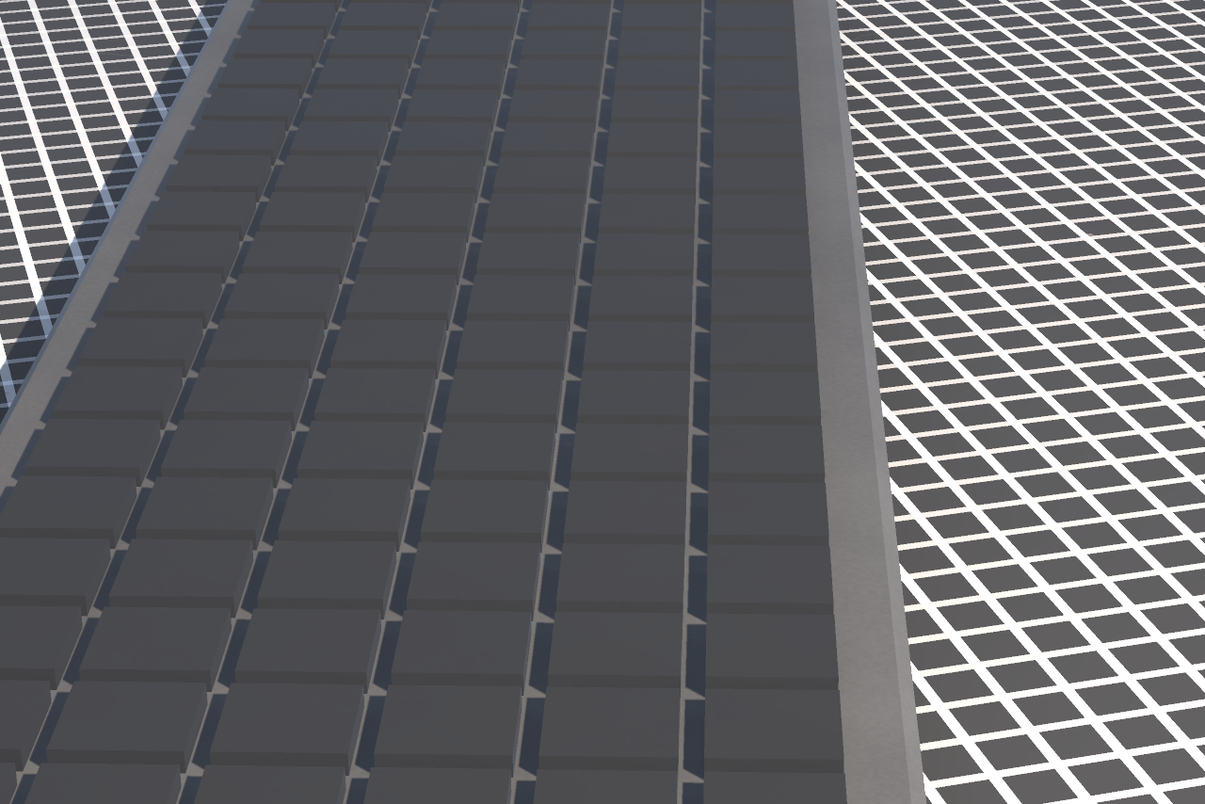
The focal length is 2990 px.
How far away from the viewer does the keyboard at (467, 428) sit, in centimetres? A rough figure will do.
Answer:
43 cm
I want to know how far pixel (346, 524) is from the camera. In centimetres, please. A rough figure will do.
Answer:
40 cm
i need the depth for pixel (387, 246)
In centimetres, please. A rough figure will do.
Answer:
49 cm
